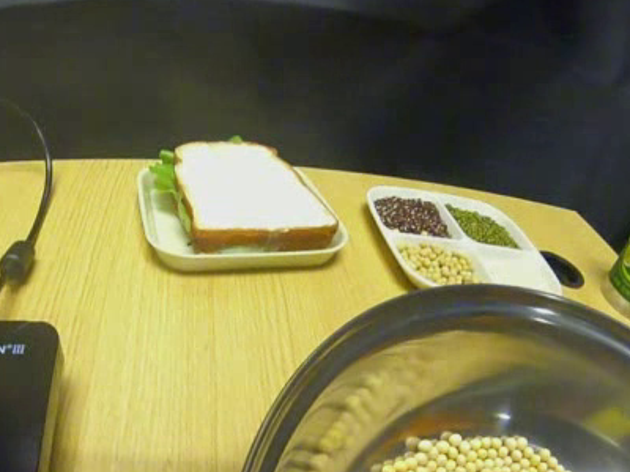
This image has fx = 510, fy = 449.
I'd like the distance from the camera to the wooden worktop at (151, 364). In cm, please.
~24 cm

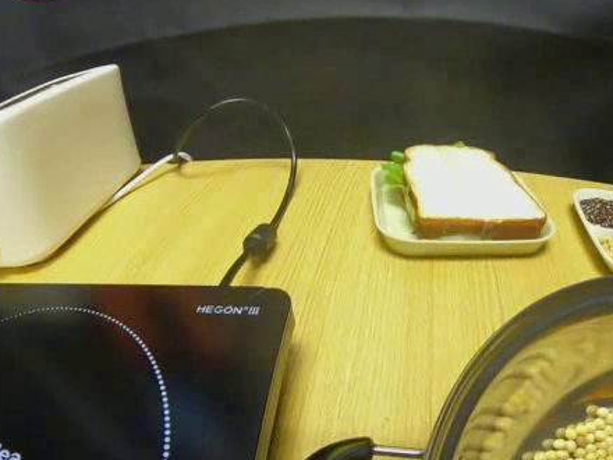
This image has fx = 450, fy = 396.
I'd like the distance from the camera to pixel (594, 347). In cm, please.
~16 cm

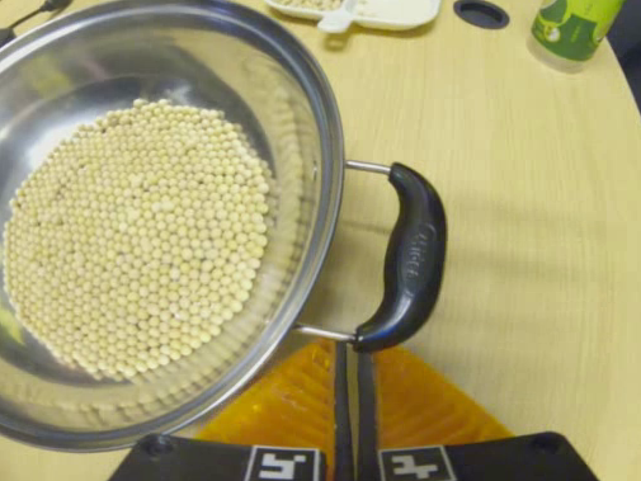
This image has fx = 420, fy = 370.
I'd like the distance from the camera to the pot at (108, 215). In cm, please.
~22 cm

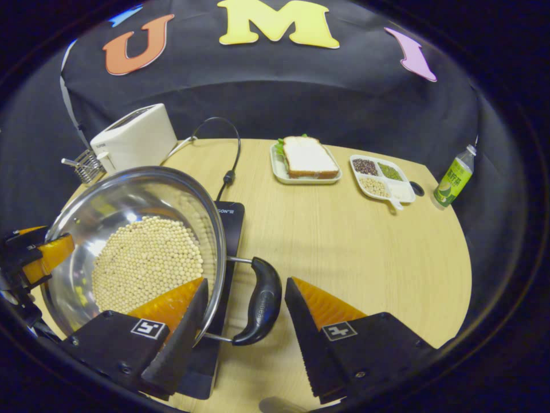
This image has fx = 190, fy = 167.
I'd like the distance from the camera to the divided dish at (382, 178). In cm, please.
~39 cm

